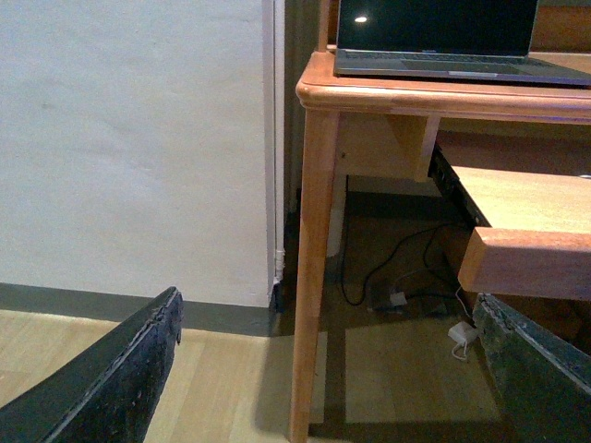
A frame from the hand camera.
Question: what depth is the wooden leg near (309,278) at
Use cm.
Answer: 53.2 cm.

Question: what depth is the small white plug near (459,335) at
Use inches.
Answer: 39.9 in.

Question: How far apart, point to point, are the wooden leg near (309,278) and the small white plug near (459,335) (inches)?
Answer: 27.0 in.

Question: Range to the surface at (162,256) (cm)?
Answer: 90.0 cm.

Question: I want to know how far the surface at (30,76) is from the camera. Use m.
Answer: 0.690 m.

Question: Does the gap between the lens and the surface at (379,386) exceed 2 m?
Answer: Nope.

